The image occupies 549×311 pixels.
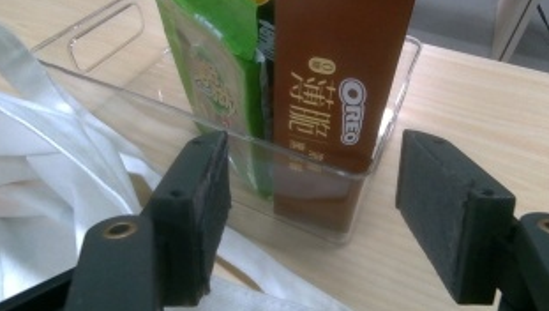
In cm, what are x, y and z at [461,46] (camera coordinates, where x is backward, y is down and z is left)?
(-155.9, -45.2, -78.0)

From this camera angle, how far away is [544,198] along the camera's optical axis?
287 mm

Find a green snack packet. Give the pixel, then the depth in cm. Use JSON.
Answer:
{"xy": [207, 73], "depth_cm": 24.4}

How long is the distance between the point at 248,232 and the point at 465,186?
20.8cm

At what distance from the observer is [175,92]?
0.364 m

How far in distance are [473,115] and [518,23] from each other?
1.272 metres

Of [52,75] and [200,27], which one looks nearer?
[200,27]

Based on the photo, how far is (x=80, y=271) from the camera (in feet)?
0.190

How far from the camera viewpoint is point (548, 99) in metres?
0.363

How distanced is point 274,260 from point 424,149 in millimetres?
177

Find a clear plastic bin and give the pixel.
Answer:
[105,32]

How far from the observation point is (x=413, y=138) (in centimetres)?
9.4

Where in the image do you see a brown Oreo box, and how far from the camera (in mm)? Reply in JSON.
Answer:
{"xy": [343, 55], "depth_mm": 157}

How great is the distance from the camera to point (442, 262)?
8.3 centimetres

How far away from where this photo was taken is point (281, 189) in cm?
24.2

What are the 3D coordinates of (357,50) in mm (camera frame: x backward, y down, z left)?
(-153, -43, -34)

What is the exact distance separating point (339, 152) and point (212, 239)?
12.6 centimetres

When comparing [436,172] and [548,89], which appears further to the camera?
[548,89]

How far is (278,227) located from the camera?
0.885 feet
